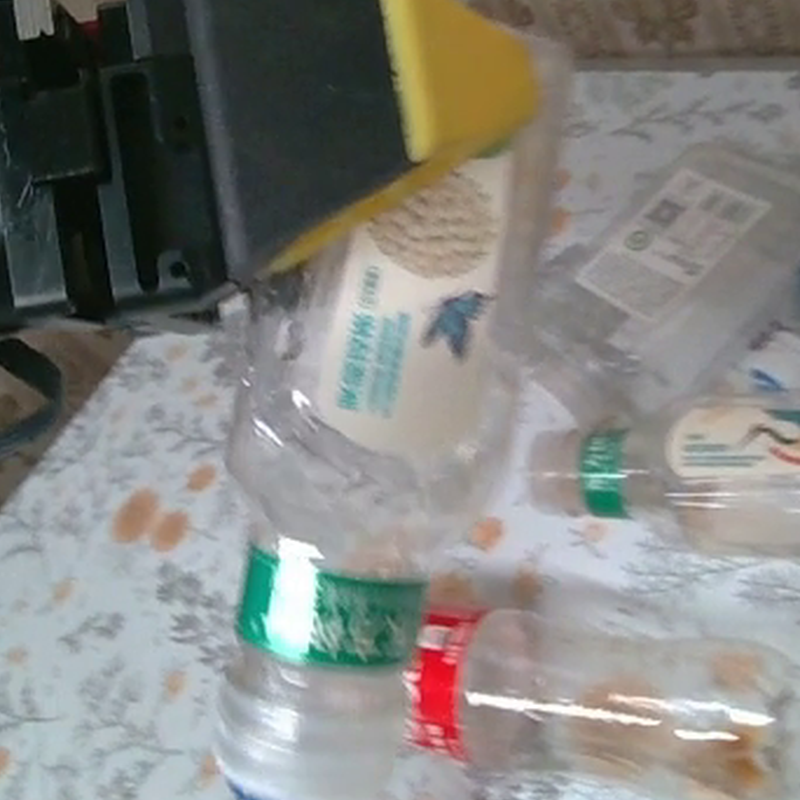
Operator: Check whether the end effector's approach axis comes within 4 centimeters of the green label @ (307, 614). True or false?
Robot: false
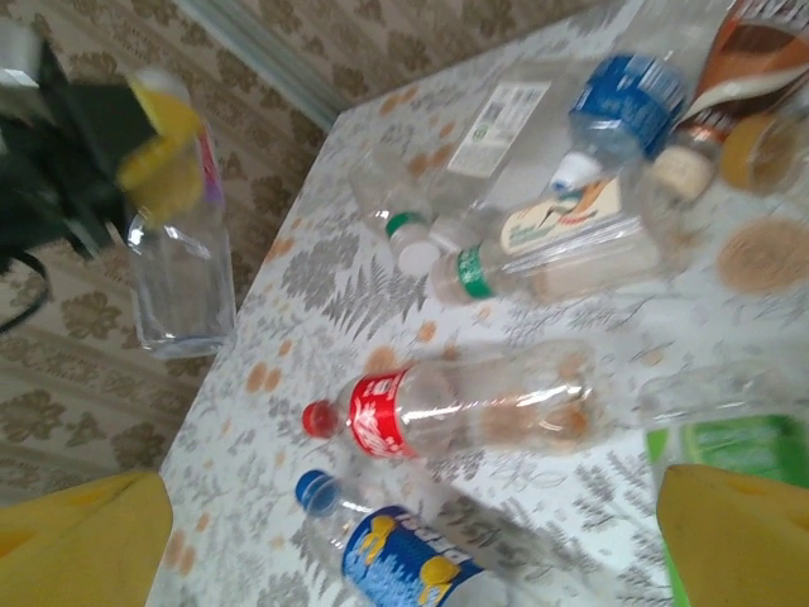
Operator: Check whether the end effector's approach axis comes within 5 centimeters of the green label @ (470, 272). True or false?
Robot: false
